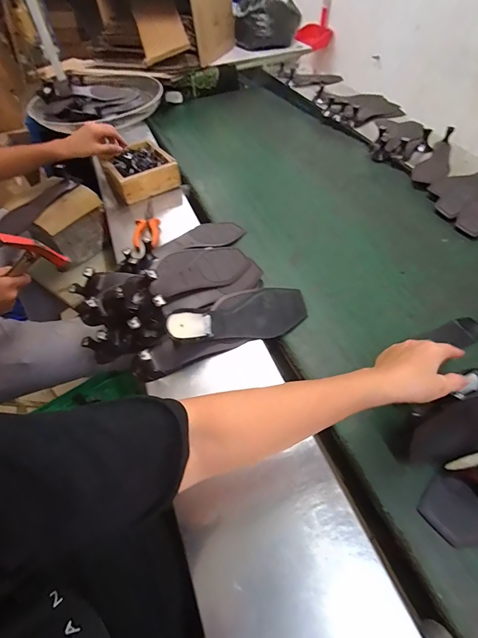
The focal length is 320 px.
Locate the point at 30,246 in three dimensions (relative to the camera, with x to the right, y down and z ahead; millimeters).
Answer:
(-376, -131, 585)

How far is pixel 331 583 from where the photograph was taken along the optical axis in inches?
13.52

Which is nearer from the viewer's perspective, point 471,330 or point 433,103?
point 471,330

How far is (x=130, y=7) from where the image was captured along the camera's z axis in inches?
51.76

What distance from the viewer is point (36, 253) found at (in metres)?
0.60

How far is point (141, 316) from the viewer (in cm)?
52.2

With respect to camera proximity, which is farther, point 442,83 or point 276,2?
point 442,83

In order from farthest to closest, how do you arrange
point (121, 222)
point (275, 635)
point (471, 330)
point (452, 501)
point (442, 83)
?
point (442, 83) > point (121, 222) > point (471, 330) > point (452, 501) > point (275, 635)

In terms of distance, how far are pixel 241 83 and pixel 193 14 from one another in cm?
31.4

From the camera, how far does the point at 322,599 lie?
1.102ft

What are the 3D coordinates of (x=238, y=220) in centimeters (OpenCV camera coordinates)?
(-0.2, -23.8, 78.1)

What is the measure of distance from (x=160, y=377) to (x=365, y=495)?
1.068 ft

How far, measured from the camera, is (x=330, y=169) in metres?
0.89

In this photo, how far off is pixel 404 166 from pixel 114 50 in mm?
1304

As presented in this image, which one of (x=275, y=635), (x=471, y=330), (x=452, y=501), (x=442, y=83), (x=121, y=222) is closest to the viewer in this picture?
(x=275, y=635)

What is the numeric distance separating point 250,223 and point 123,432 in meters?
0.62

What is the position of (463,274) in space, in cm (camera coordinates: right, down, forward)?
(43.7, -8.6, 63.1)

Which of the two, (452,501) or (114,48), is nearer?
(452,501)

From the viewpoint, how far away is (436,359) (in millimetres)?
373

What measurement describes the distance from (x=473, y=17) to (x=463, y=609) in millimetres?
2053

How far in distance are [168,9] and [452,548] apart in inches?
71.95

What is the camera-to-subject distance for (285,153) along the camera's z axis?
0.92 meters

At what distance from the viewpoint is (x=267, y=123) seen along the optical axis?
108.1 centimetres
